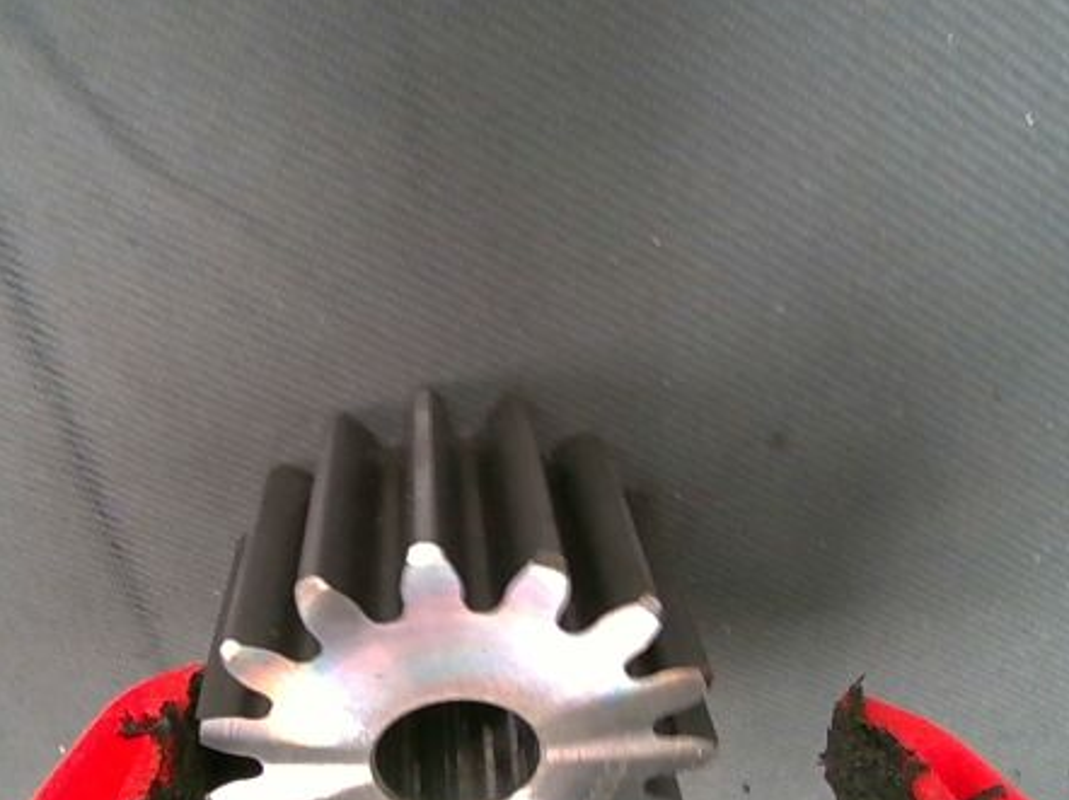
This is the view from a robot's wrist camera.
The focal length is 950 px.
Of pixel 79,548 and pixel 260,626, pixel 79,548 is lower.
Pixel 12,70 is 0.0 cm above the work surface.
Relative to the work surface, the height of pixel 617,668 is 3.2 cm.
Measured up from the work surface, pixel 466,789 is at 3.1 cm.
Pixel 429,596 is 3.1 cm above the work surface.
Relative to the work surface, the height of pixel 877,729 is 3.1 cm.
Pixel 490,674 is 3.2 cm above the work surface.
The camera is 8.9 cm above the work surface.
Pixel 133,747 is 3.5 cm above the work surface.
